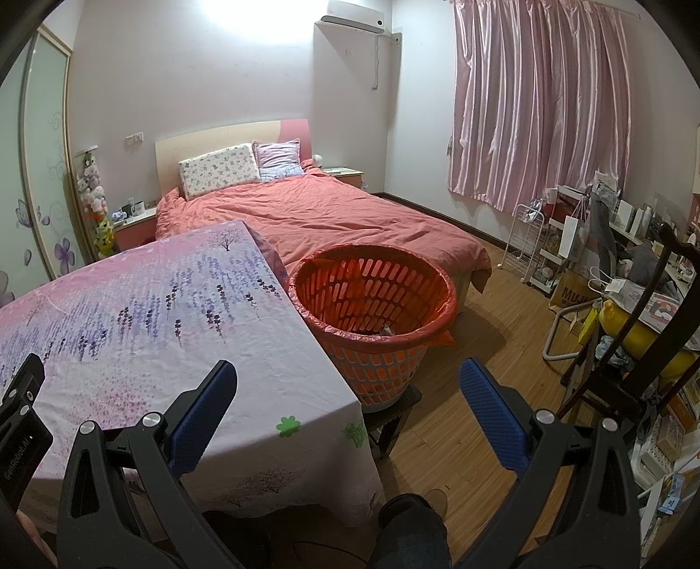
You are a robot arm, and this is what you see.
estimated depth of the spot at pixel 458,225: 2.6 m
the spot at pixel 551,208 z distance from camera: 1.4 m
distance from camera to the spot at pixel 302,136: 2.3 m
